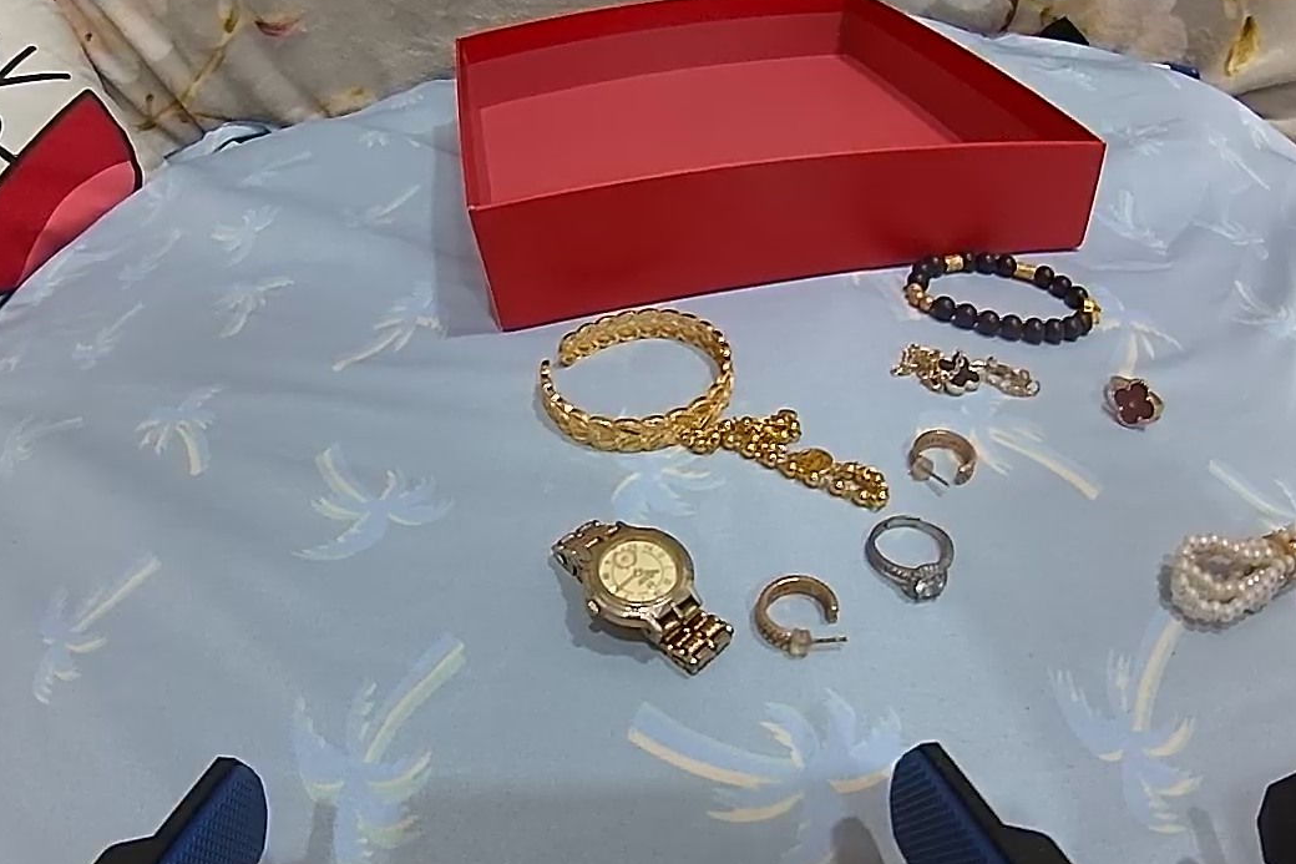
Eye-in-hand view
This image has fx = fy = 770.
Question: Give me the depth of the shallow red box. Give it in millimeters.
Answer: 334 mm.

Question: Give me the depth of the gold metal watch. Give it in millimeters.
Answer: 155 mm.

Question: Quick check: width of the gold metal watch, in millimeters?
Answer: 21 mm.

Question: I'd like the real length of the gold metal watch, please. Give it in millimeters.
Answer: 38 mm.

